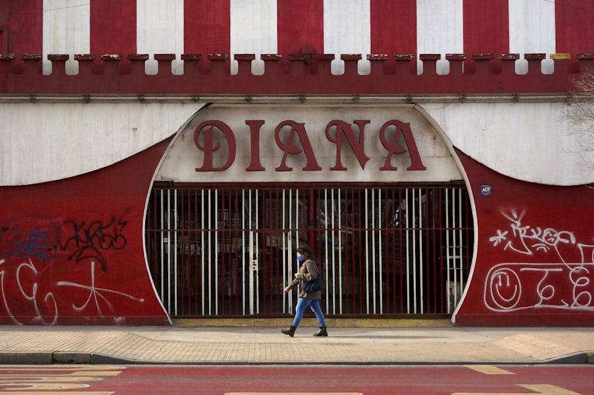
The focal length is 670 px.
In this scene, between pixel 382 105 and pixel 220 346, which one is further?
pixel 382 105

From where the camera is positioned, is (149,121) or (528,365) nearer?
(528,365)

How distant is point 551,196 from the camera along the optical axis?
1326cm

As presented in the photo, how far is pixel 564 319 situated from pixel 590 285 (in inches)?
32.4

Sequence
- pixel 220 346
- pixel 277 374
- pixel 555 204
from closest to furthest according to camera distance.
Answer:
pixel 277 374, pixel 220 346, pixel 555 204

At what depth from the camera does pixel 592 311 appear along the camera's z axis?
1312 centimetres

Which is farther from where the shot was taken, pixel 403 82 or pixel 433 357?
pixel 403 82

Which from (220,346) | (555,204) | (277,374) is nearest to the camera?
(277,374)

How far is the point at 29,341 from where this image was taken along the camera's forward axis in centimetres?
1095

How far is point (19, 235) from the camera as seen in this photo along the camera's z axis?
12903 mm

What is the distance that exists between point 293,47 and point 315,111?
66.9 inches

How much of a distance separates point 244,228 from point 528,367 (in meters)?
6.29

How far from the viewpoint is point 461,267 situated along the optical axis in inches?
543

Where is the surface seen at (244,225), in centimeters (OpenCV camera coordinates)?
(-108, 58, 1385)

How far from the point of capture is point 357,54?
13.5 metres

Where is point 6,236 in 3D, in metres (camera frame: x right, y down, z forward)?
(-5.58, 0.76, 12.88)

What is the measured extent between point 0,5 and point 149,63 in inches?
136

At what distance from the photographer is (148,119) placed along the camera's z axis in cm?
1309

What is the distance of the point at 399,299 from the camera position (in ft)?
46.2

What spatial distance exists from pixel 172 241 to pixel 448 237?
569 centimetres

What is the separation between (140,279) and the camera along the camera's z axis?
508 inches

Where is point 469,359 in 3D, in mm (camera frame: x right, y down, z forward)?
(2618, 2465, 10178)

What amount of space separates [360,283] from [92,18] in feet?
26.3
